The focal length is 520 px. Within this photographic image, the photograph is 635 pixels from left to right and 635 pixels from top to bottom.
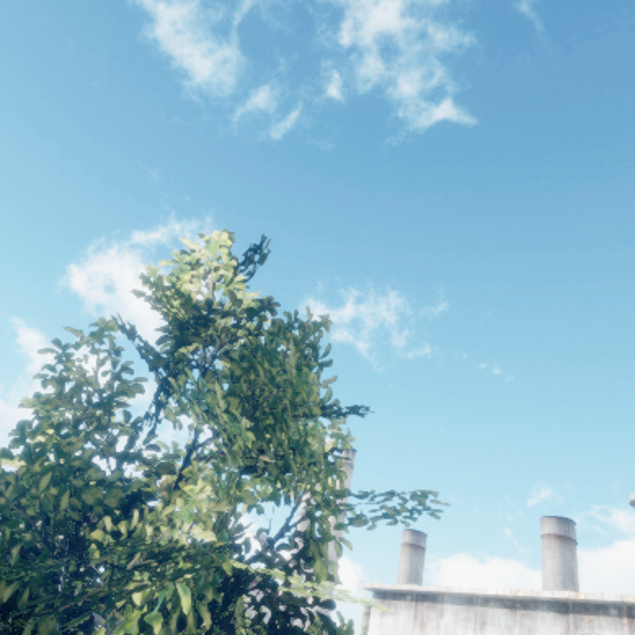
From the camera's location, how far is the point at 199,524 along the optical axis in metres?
3.10

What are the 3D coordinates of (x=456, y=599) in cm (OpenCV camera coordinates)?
(546, 1164, 2260)

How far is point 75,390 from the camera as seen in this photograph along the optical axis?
5160 mm

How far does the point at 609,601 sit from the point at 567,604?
5.44ft

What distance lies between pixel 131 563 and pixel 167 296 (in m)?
3.12

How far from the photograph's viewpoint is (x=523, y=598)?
20.3m

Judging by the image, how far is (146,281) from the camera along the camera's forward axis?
18.0 ft

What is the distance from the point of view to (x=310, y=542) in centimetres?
406

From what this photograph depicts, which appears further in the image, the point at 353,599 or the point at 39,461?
the point at 353,599

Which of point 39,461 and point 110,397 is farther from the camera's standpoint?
point 110,397

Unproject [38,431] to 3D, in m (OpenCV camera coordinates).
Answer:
(-1.76, 0.72, 3.07)

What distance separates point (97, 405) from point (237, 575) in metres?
1.74

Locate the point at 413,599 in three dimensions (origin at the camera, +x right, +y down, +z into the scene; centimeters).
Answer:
(404, 1262, 2426)

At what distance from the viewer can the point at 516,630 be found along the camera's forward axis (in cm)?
2005

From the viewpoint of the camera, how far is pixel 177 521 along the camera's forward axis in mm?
3196

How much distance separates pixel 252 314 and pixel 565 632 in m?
19.3

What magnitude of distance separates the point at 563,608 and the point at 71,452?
820 inches

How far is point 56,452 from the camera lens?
315 cm

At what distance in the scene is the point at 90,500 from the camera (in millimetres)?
3281

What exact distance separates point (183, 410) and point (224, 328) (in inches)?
34.7
